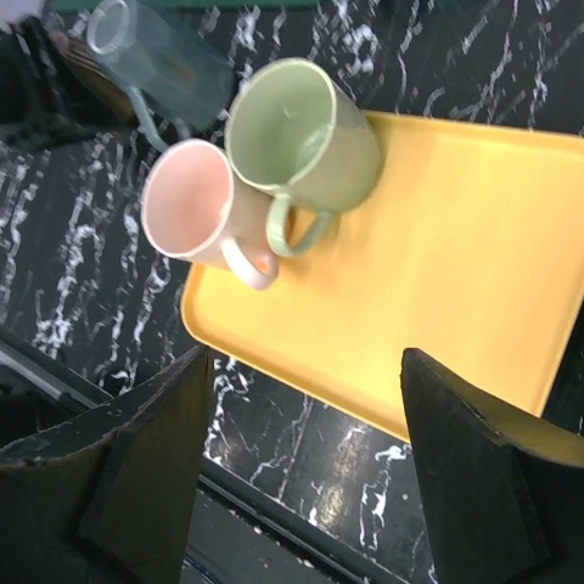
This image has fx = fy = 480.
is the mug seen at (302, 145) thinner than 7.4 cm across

no

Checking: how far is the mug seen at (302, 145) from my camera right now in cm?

37.7 cm

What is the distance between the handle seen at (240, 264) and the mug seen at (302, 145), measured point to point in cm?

11.9 cm

